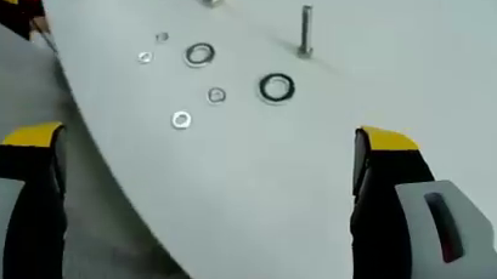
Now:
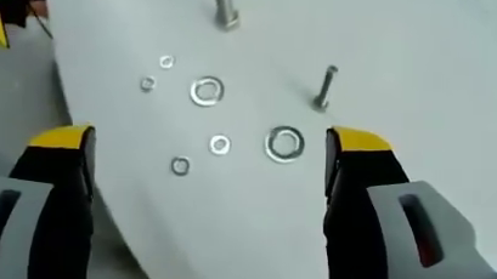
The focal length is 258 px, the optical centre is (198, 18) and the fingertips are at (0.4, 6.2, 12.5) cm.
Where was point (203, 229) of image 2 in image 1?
[209, 176]
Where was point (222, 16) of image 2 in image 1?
out of view
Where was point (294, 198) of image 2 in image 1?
[290, 137]
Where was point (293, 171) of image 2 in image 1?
[286, 111]
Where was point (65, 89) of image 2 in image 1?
[66, 76]
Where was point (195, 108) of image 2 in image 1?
[189, 70]
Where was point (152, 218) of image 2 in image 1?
[157, 177]
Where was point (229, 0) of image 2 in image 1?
out of view
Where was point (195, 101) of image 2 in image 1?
[189, 64]
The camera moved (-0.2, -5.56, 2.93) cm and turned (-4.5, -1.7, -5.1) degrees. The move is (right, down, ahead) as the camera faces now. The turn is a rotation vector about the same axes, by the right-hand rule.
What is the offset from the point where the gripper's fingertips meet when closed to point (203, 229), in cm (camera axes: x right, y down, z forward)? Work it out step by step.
In image 1: (209, 176)
Lens distortion: too large to triangulate
Depth by eye ≈ 15.2 cm
Right of the camera ≈ 0.4 cm
Down from the camera ≈ 16.6 cm
From the fingertips = (right, down, depth) - fingertips = (0.4, 16.6, 15.2) - (0.4, 6.2, 12.5) = (0.0, 10.4, 2.7) cm
Would closing now pinch that exact spot? no
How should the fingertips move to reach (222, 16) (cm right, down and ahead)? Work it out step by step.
In image 1: out of view, so can't triangulate
Depth by eye ≈ 31.0 cm
Right of the camera = (x - centre x) × depth / focal length = (222 - 198) × 31.0 / 258 = 2.9 cm
Down from the camera = (y - centre y) × depth / focal length = (16 - 18) × 31.0 / 258 = -0.2 cm
From the fingertips = (right, down, depth) - fingertips = (2.9, -0.2, 31.0) - (0.4, 6.2, 12.5) = (2.5, -6.4, 18.5) cm
Would closing now pinch that exact spot? no
